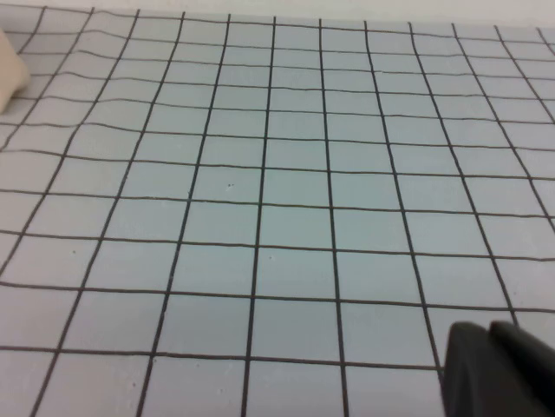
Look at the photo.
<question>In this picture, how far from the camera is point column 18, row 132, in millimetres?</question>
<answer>It's roughly 358 millimetres from the lens.</answer>
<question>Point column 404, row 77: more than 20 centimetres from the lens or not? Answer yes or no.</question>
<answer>Yes</answer>
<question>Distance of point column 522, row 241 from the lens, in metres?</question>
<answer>About 0.311 metres from the camera.</answer>
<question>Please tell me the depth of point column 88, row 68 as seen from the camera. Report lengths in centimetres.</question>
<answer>Around 42.0 centimetres.</answer>
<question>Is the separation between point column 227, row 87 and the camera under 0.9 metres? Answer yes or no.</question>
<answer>Yes</answer>
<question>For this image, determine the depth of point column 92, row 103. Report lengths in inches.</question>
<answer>15.2 inches, roughly.</answer>
